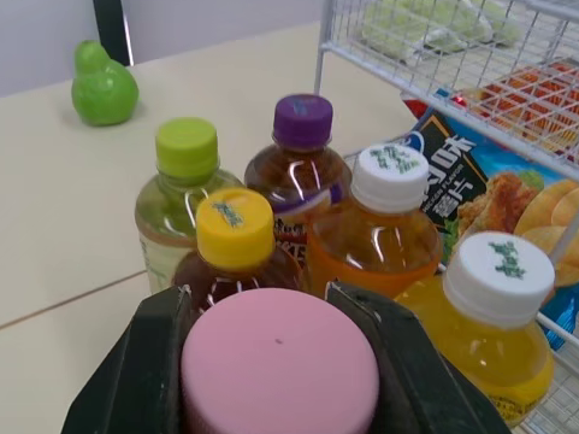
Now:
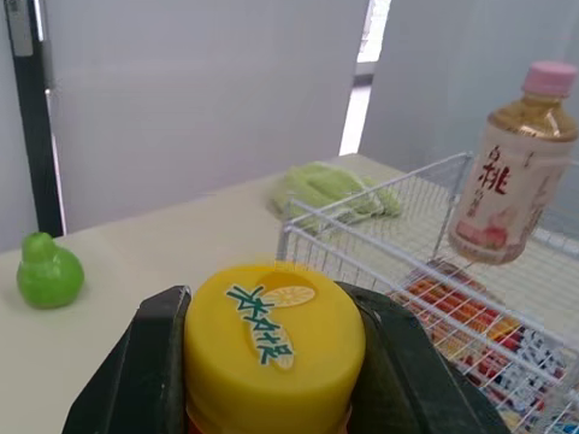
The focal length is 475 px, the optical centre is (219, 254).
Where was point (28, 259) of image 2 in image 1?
[80, 70]
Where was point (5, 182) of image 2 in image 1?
[69, 13]
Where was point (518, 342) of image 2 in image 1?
out of view
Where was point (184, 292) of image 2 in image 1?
on the gripper
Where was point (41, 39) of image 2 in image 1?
out of view
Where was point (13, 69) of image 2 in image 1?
out of view
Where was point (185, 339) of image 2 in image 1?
on the gripper
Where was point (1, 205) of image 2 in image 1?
[67, 40]
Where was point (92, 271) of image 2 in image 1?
[150, 96]
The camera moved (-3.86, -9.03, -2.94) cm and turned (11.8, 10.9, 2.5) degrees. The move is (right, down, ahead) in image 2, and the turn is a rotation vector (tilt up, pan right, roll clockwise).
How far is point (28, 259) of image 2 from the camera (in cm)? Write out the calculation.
Same point in image 1: (80, 70)
Lens distortion: small
Corrected for the turn = (80, 70) rotated by (-11.8, -10.9, -2.5) degrees = (-20, 174)
Parallax in y = 174 - 259 = -85 px
Pixels from centre = 174 - 254 = -80 px
Depth = (focal length * move down - pixels from centre * move ahead) / parallax = (475 * (-9.03) - (-80) * (-2.94)) / (-85) = (-4289.25 - 235.2) / (-85) = -4524.45 / (-85) = 53.2 cm
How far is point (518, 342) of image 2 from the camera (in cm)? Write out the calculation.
Same point in image 1: out of view, so can't triangulate
Estimated depth: about 39.7 cm
